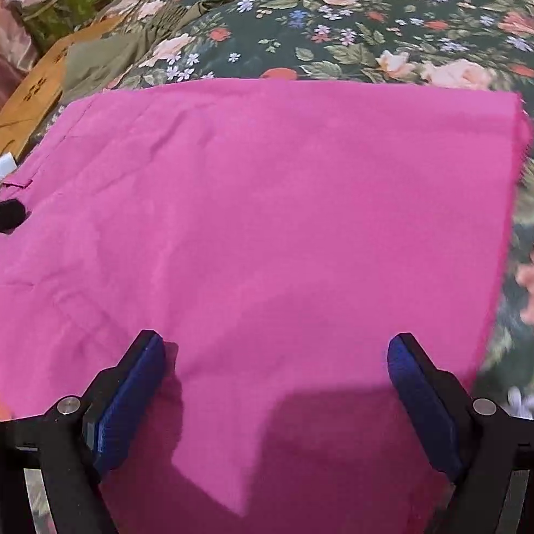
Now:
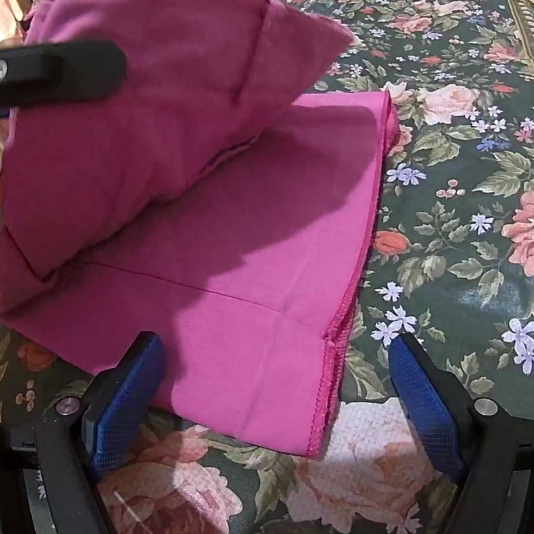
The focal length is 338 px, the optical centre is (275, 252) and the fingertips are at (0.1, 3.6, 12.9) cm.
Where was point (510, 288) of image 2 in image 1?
[516, 352]
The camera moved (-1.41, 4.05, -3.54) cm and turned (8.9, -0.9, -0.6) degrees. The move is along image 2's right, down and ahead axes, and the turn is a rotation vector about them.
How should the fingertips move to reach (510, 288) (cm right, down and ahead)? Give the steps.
In image 1: (516, 352)
Lens distortion: too large to triangulate
Depth by eye ≈ 13.3 cm
Right of the camera ≈ 11.4 cm
Down from the camera ≈ 1.7 cm
Offset = (right, down, depth) - fingertips = (11.4, 1.7, 13.3) - (0.1, 3.6, 12.9) = (11.3, -1.9, 0.4) cm
Is that point where the fingertips would close? no
